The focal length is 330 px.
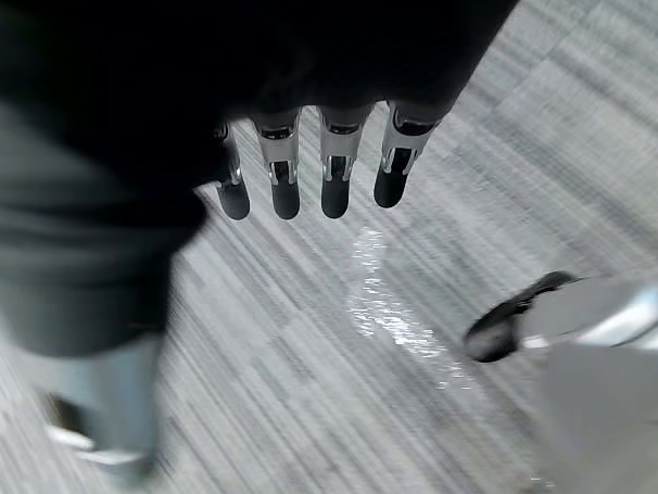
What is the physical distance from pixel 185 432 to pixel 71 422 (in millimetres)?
678

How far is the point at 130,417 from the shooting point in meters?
0.133

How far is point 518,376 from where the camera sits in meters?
0.499

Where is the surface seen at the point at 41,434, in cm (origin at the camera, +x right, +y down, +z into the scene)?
(-84.2, 55.1, 88.1)

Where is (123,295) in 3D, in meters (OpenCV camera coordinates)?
(-0.045, 0.011, 0.069)

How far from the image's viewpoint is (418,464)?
0.527m

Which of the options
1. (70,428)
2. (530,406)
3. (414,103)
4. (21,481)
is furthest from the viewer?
(21,481)

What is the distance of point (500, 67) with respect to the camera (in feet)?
1.882

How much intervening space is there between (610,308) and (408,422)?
40.2cm

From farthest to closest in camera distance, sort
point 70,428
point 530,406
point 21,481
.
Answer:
1. point 21,481
2. point 530,406
3. point 70,428

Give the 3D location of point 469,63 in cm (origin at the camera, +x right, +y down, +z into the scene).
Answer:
(2.7, -3.5, 6.7)

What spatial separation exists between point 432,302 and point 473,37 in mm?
527

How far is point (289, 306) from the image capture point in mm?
618

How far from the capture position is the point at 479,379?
0.513m

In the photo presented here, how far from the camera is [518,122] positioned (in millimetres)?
555

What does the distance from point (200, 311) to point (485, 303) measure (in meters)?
0.548

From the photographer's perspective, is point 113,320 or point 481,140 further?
point 481,140

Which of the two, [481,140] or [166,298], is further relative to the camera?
[481,140]

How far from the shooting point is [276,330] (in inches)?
24.31

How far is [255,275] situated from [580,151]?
0.584 metres

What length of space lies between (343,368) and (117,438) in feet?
1.554

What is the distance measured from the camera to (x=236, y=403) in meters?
0.634

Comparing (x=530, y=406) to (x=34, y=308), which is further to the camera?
(x=530, y=406)
